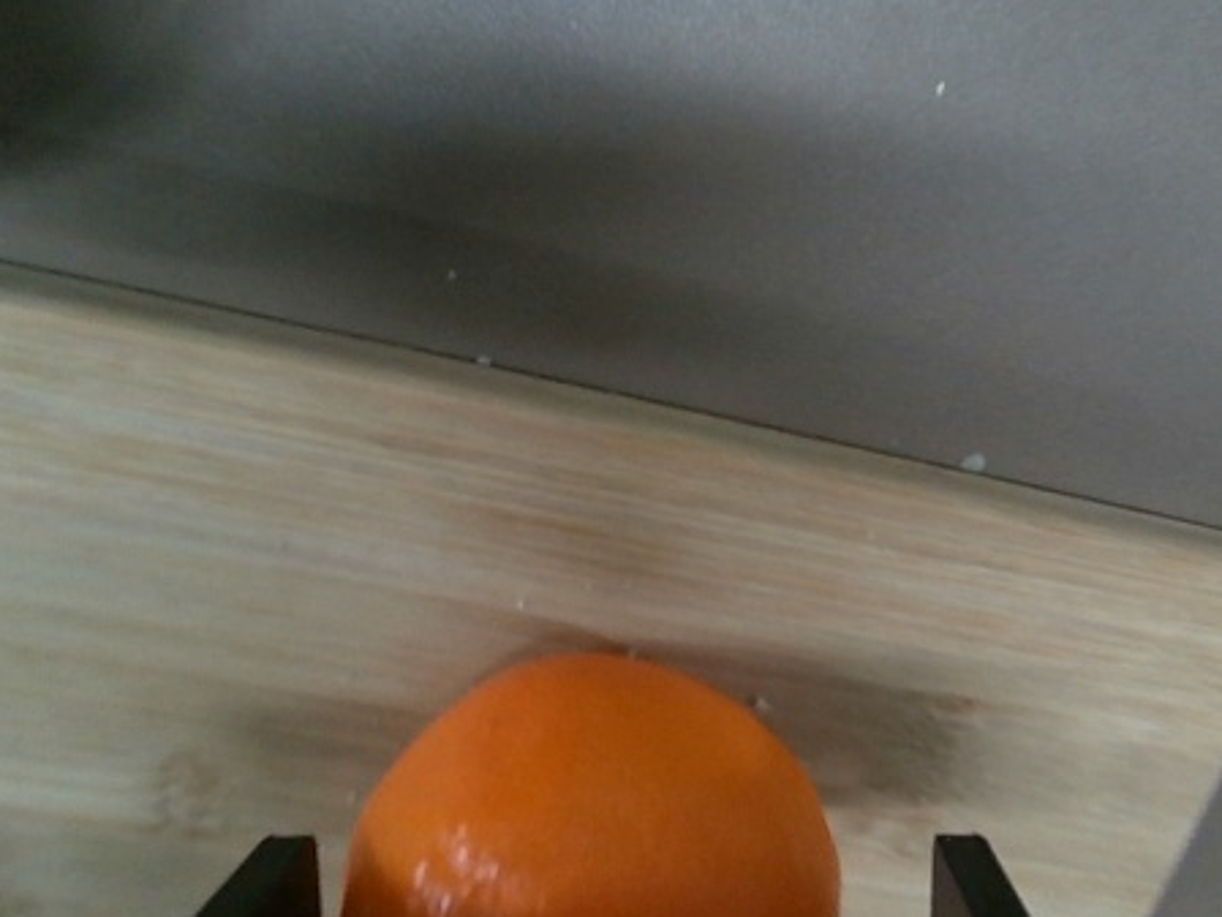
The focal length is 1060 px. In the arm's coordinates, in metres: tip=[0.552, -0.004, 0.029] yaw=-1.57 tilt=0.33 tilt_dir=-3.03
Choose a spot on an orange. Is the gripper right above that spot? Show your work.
Orange: pixel (591, 899)
Going straight down, the gripper lands at: (631, 724)
Gap right in the picture: about -0.003 m
Gap up in the picture: about 0.025 m (measured parallel to the ground, though from here the point appears below the landing spot)
Picture right, in the arm's axes = (cos(yaw), sin(yaw)) = (cos(-1.57), sin(-1.57)) = (0.001, -1.000)
Picture up, in the arm's axes = (-sin(yaw), cos(yaw)) = (1.000, 0.001)
Move = gap right * picture right + gap up * picture up = -0.003 * (0.001, -1.000) + 0.025 * (1.000, 0.001) = (0.025, 0.003) m
Target = tip + move = (0.552, -0.004) + (0.025, 0.003) = (0.577, -0.001) m
Distance to move = sqrt(0.025^2 + 0.003^2) = 0.025 m
Lined up (within 0.02 m)? 0.025 >= 0.02, so no
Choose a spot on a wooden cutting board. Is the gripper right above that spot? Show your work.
Wooden cutting board: pixel (180, 559)
Going straight down, the gripper lands at: (631, 724)
Gap right in the picture: about -0.069 m
Gap up in the picture: about 0.044 m
Picture right, in the arm's axes = (cos(yaw), sin(yaw)) = (cos(-1.57), sin(-1.57)) = (0.001, -1.000)
Picture up, in the arm's axes = (-sin(yaw), cos(yaw)) = (1.000, 0.001)
Move = gap right * picture right + gap up * picture up = -0.069 * (0.001, -1.000) + 0.044 * (1.000, 0.001) = (0.044, 0.069) m
Target = tip + move = (0.552, -0.004) + (0.044, 0.069) = (0.596, 0.065) m
Distance to move = sqrt(0.044^2 + 0.069^2) = 0.082 m
Lined up (within 0.02 m)? 0.082 >= 0.02, so no
